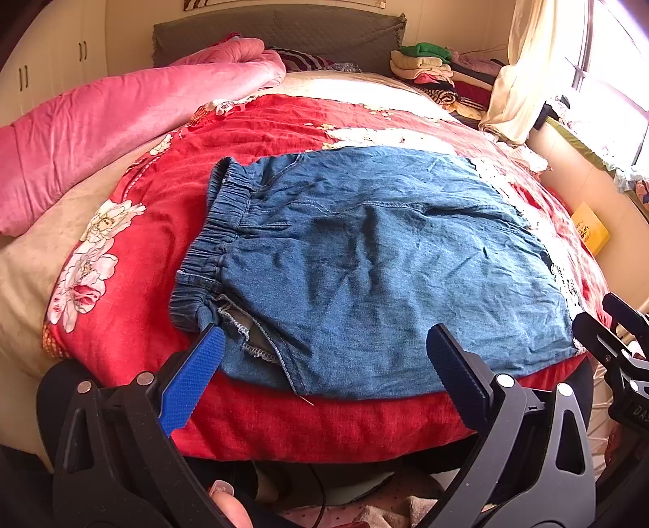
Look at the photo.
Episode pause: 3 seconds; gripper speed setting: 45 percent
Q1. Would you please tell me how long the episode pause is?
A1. 3 seconds

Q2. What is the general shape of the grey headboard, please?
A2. Wide and roughly rectangular

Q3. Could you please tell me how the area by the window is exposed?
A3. Very bright and overexposed

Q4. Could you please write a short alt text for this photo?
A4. A denim garment lies spread out on a bed in front of a pair of robotic grippers.

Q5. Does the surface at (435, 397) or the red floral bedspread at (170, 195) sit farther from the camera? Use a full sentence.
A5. Out of the surface at (435, 397) and the red floral bedspread at (170, 195), the one further from the camera is the red floral bedspread at (170, 195).

